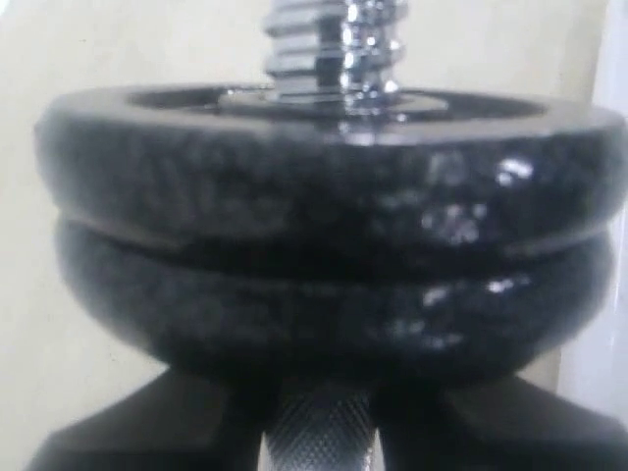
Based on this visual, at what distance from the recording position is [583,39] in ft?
0.746

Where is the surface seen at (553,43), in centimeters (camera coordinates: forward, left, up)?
(23.1, -11.4, 8.0)

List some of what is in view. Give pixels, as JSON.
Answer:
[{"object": "inner disc", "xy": [324, 304]}]

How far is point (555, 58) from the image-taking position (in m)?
0.227

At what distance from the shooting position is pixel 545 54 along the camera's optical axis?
229mm

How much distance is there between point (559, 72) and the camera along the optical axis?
224 mm

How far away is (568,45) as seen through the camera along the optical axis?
0.228 m

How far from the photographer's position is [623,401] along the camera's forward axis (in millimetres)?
182

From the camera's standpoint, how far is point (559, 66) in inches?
8.86

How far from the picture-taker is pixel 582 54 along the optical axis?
22.5 centimetres
